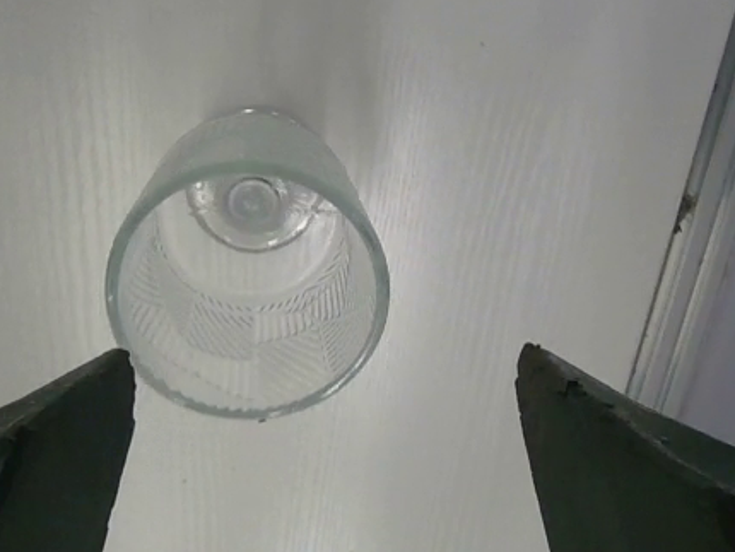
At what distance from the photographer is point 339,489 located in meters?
0.325

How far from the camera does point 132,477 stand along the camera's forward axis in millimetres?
306

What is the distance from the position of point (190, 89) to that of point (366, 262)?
0.118 metres

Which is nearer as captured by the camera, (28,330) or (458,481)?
(28,330)

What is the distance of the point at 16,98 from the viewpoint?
9.35 inches

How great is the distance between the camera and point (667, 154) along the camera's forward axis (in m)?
0.281

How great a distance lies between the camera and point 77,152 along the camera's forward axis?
0.813 ft

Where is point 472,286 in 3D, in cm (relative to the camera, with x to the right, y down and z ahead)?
(4.5, 0.4, 29.2)

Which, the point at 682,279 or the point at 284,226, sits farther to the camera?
the point at 682,279

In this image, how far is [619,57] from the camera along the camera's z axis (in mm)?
263

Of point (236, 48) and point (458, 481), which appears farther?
point (458, 481)

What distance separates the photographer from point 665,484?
0.086m

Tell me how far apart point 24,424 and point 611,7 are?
24.7 cm

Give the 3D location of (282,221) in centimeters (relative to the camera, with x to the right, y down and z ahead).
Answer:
(-3.4, -2.2, 26.9)

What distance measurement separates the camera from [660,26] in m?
0.260

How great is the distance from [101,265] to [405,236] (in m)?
0.124

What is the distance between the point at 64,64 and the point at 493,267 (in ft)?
0.611

